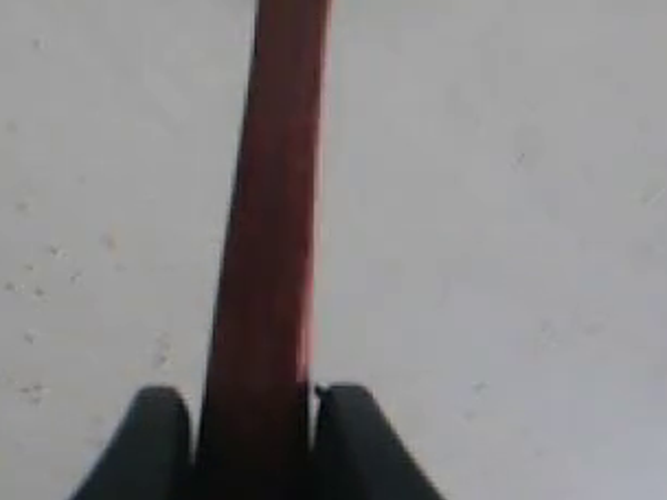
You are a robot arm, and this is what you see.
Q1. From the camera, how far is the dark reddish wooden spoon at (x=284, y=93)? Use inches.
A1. 4.3 inches.

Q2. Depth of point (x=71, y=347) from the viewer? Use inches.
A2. 10.8 inches.

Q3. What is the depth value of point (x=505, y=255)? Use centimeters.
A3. 35.8 centimeters.

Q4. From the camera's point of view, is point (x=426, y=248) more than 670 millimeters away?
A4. No.

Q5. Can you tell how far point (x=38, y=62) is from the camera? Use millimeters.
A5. 266 millimeters.

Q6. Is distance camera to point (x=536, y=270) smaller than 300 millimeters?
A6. No.

